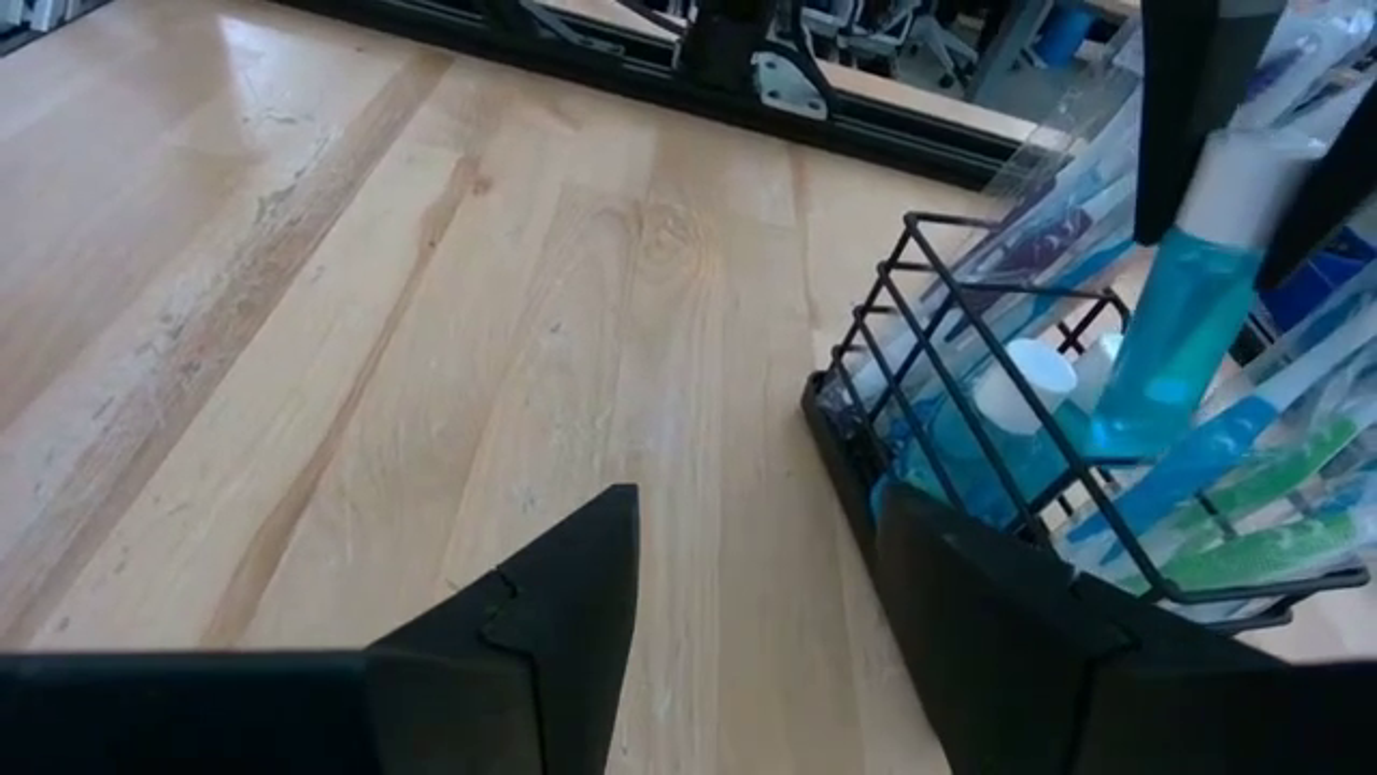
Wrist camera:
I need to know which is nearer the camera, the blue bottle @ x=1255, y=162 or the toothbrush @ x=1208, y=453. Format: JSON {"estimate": "blue bottle"}
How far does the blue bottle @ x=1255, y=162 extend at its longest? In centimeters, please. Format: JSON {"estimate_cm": 8.4}
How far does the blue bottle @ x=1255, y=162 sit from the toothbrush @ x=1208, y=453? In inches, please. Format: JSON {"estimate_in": 2.7}
